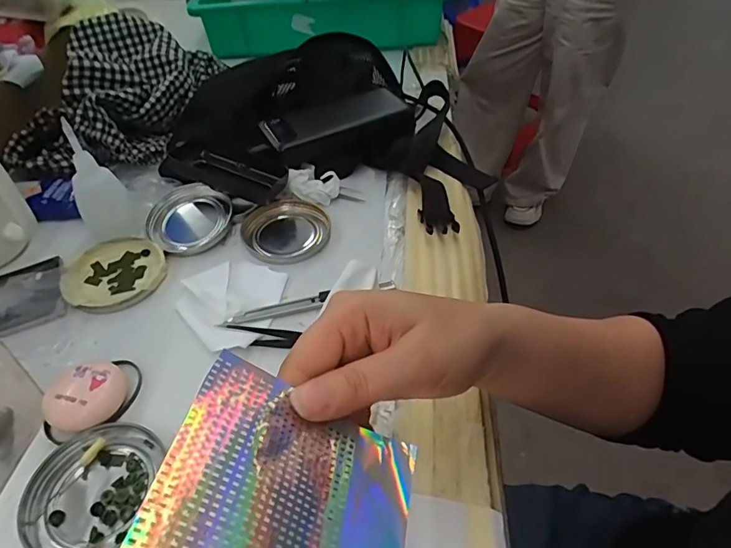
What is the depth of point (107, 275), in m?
0.410
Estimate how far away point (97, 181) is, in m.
0.402
